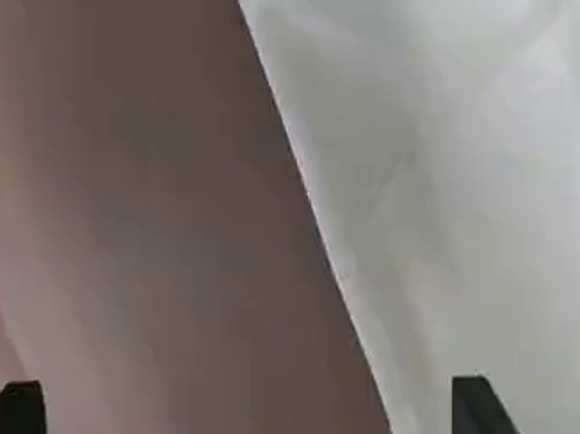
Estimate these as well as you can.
[request] Give me the direct distance from the spot at (173, 68) to the spot at (381, 54). In millimetres, please. Use a full sentence.
[reply] Measured point to point, the spot at (173, 68) and the spot at (381, 54) are 126 millimetres apart.
[request] the depth at the spot at (308, 322) in millimetres? Use a full sentence.
[reply] Looking through the camera, the spot at (308, 322) is about 339 millimetres away.
[request] what is distance of the spot at (381, 54) to the camera
In millimetres, please. Use a full sentence.
[reply] The spot at (381, 54) sits 258 millimetres from the camera.
